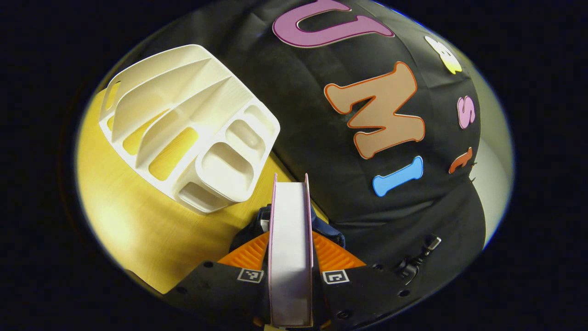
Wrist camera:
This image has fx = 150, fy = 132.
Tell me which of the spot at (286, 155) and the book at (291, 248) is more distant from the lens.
The spot at (286, 155)
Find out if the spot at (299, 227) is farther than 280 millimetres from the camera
No
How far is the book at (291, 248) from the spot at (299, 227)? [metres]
0.022 metres
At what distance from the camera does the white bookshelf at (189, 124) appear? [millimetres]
288 millimetres
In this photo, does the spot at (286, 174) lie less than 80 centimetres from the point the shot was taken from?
Yes
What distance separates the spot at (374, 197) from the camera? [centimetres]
63.7 centimetres
